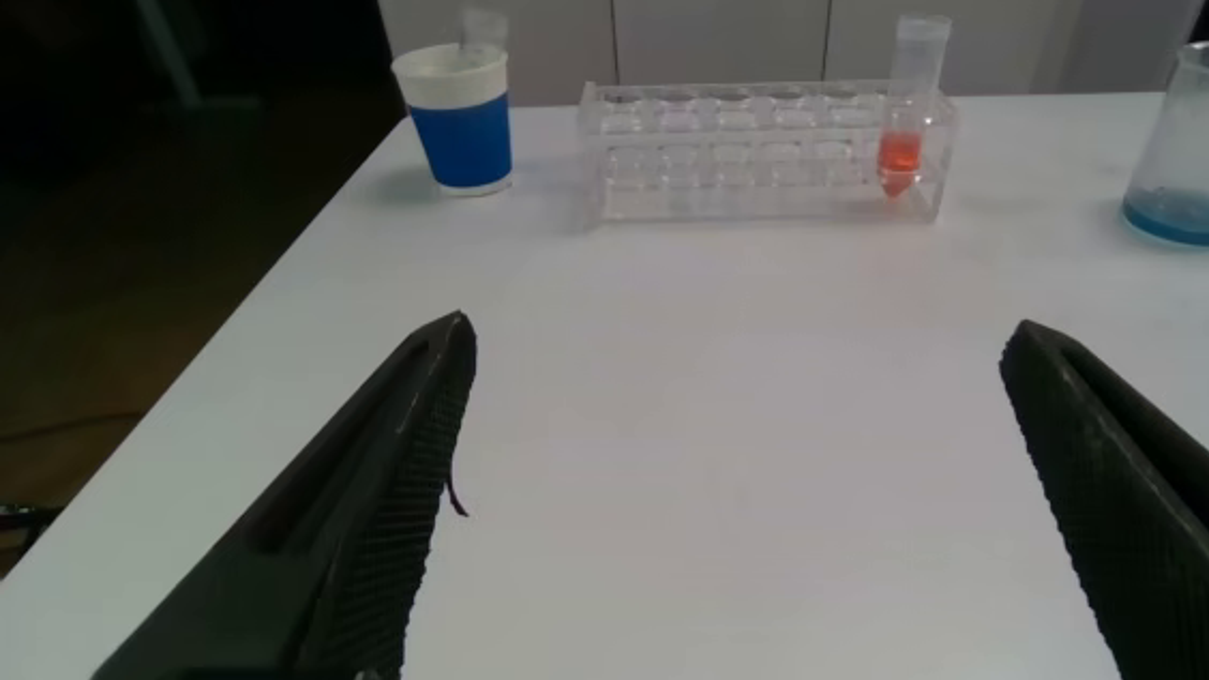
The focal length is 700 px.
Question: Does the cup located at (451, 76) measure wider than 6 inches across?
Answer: no

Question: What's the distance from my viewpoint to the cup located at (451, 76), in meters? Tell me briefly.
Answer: Along the camera's viewing axis, the cup located at (451, 76) is 0.451 meters out.

